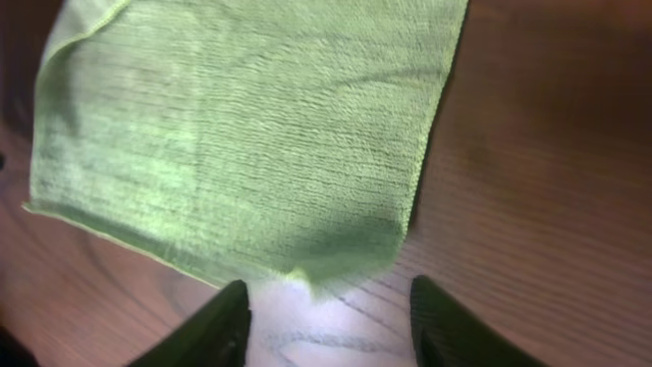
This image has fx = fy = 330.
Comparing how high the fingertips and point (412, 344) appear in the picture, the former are higher.
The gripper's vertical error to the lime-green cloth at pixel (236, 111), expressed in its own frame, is 2.6 centimeters up.
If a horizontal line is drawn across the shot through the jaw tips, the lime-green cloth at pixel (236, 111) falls above it.
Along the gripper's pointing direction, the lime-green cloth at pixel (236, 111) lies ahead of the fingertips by 12.9 centimeters.
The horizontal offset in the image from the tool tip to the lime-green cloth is 5.3 centimeters to the left.
